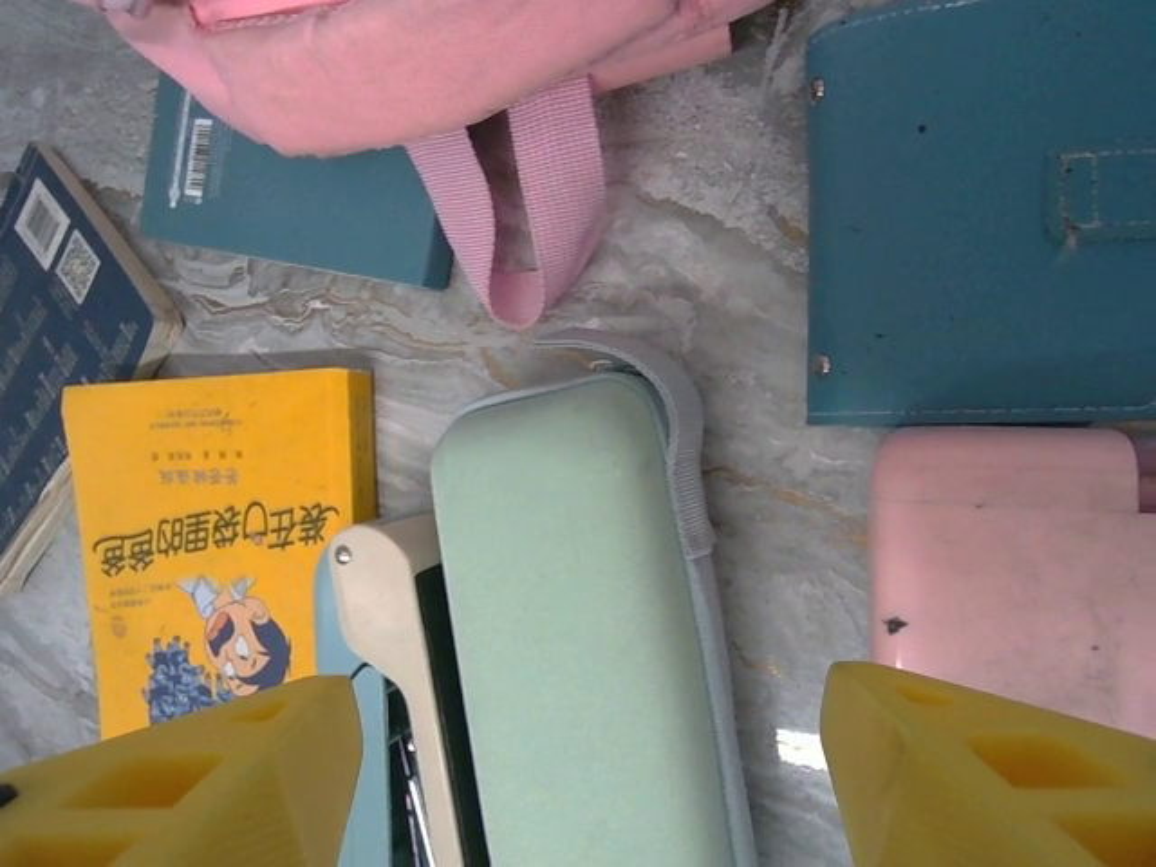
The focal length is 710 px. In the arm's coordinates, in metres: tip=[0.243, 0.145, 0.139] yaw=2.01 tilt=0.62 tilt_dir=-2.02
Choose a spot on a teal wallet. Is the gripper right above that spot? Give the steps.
Teal wallet: at (985, 199)
Going straight down, the gripper lands at: (762, 563)
Error right in the image ≈ 0.059 m
Error up in the image ≈ 0.093 m
Image right, in the arm's axes = (cos(yaw), sin(yaw)) = (cos(2.01), sin(2.01)) = (-0.425, 0.905)
Image up, in the arm's axes = (-sin(yaw), cos(yaw)) = (-0.905, -0.425)
Move = error right × image right + error up × image up = 0.059 × (-0.425, 0.905) + 0.093 × (-0.905, -0.425) = (-0.109, 0.014) m
Goal = tip + move = (0.243, 0.145) + (-0.109, 0.014) = (0.134, 0.159) m
Distance to move = √((-0.109)² + 0.014²) = 0.110 m
Lined up (within 0.02 m)? 0.110 ≥ 0.02, so no
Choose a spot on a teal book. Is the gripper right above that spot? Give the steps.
Teal book: at (298, 199)
Going straight down, the gripper lands at: (762, 563)
Error right in the image ≈ -0.160 m
Error up in the image ≈ 0.129 m
Image right, in the arm's axes = (cos(yaw), sin(yaw)) = (cos(2.01), sin(2.01)) = (-0.425, 0.905)
Image up, in the arm's axes = (-sin(yaw), cos(yaw)) = (-0.905, -0.425)
Move = error right × image right + error up × image up = -0.160 × (-0.425, 0.905) + 0.129 × (-0.905, -0.425) = (-0.049, -0.200) m
Goal = tip + move = (0.243, 0.145) + (-0.049, -0.200) = (0.194, -0.055) m
Distance to move = √((-0.049)² + (-0.200)²) = 0.206 m
Lined up (within 0.02 m)? 0.206 ≥ 0.02, so no
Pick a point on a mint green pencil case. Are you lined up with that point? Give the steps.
Mint green pencil case: at (569, 633)
Going straight down, the gripper lands at: (762, 563)
Error right in the image ≈ -0.040 m
Error up in the image ≈ -0.012 m
Image right, in the arm's axes = (cos(yaw), sin(yaw)) = (cos(2.01), sin(2.01)) = (-0.425, 0.905)
Image up, in the arm's axes = (-sin(yaw), cos(yaw)) = (-0.905, -0.425)
Move = error right × image right + error up × image up = -0.040 × (-0.425, 0.905) + (-0.012) × (-0.905, -0.425) = (0.028, -0.031) m
Goal = tip + move = (0.243, 0.145) + (0.028, -0.031) = (0.271, 0.114) m
Distance to move = √(0.028² + (-0.031)²) = 0.042 m
Lined up (within 0.02 m)? 0.042 ≥ 0.02, so no
